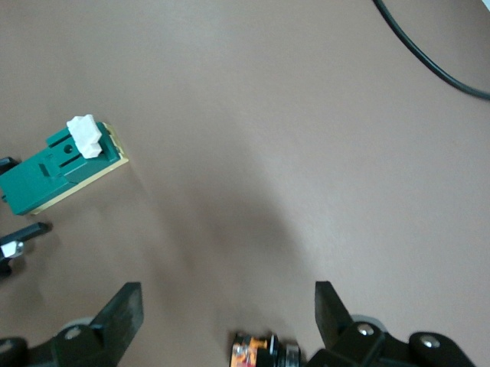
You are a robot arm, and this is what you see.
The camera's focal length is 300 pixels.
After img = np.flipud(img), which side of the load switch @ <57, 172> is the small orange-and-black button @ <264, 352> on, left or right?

right

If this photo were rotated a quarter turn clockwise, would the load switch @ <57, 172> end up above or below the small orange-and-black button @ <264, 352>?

above

